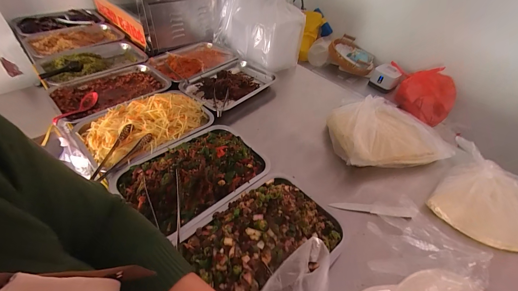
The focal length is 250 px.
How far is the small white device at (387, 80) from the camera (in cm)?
134.7
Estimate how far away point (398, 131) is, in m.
0.690
